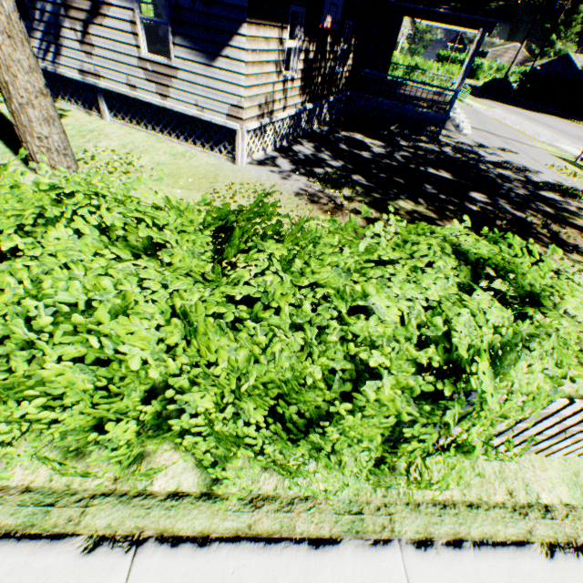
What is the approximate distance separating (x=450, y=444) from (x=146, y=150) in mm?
9516

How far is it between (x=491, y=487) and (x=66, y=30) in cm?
1367

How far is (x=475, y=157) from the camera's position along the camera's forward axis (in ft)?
43.7

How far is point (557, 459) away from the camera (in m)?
3.47

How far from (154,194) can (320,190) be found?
6.44 meters

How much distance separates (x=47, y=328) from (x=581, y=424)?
4339 millimetres

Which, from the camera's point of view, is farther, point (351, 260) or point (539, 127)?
point (539, 127)

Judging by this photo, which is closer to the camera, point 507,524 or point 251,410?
point 251,410

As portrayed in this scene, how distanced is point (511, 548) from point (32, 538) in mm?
4087

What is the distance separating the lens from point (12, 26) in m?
4.91

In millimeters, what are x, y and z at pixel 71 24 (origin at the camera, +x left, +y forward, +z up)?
(6049, 8016, 7352)

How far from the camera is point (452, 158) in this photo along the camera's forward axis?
12586mm

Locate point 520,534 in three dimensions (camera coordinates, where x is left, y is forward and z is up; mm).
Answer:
(-2178, 2771, -2308)

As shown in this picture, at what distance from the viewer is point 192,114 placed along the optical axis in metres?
7.95

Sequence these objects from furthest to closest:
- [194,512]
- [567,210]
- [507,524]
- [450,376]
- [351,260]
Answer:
[567,210] > [507,524] > [194,512] > [351,260] > [450,376]

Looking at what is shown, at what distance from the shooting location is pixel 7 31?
4.89 m

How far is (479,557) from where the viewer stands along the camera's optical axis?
2.61 meters

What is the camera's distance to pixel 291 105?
966 cm

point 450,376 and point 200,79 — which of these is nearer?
point 450,376

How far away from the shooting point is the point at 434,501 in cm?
294

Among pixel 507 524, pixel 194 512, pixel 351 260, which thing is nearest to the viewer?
pixel 351 260

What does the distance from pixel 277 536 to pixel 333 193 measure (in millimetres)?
7441

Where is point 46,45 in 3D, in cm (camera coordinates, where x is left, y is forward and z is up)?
(733, 873, 738)
